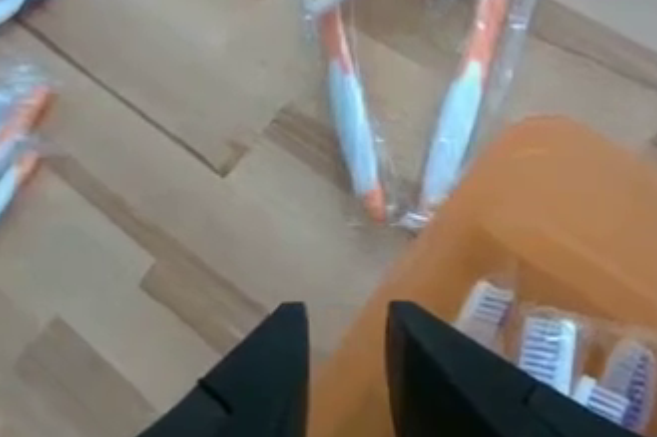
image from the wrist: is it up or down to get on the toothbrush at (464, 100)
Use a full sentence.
In the camera picture, the jaws need to travel toward the toothbrush at (464, 100) by going up.
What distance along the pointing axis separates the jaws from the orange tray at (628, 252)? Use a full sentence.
Depth-wise, along the approach, the orange tray lies in front of the fingers by 12.1 cm.
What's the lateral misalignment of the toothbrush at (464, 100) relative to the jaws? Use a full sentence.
Lining my fingers up with the toothbrush at (464, 100) takes a sideways move of 5.4 cm right.
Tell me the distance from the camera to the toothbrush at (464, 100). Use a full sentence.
From the viewpoint of this photo, the toothbrush at (464, 100) is 25.6 cm away.
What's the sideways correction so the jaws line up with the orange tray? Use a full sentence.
Measured sideways from the fingers, the position of the orange tray is 10.9 cm right.
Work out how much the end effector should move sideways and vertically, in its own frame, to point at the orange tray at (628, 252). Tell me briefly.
Move 10.9 cm right and 3.6 cm down.
